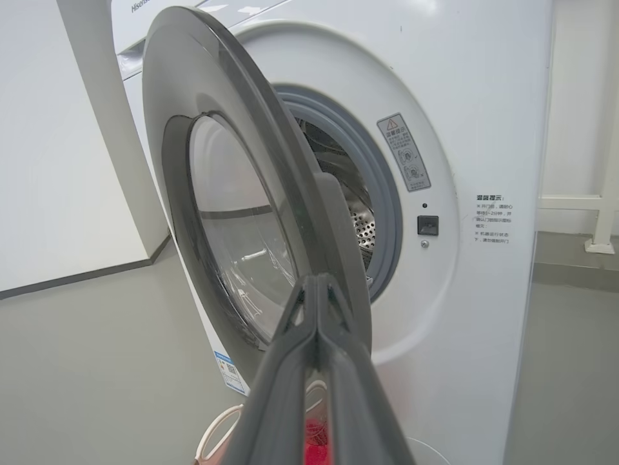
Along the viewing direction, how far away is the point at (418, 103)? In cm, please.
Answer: Roughly 28.4 cm.
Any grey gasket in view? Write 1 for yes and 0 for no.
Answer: 1
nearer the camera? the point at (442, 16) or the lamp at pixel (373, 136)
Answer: Can't see any lamp.
